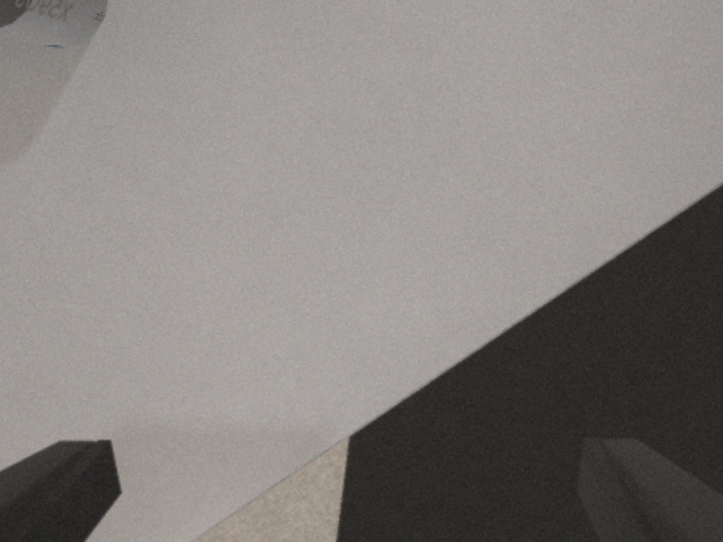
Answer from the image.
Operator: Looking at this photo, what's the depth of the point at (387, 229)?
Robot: 177 millimeters
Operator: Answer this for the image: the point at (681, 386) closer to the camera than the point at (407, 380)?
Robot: no
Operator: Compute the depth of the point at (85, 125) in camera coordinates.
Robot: 173 millimeters
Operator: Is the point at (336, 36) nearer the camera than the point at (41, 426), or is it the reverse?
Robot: the point at (336, 36)
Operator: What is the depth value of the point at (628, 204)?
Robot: 170 millimeters
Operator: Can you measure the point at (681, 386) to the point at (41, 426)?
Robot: 488 millimeters
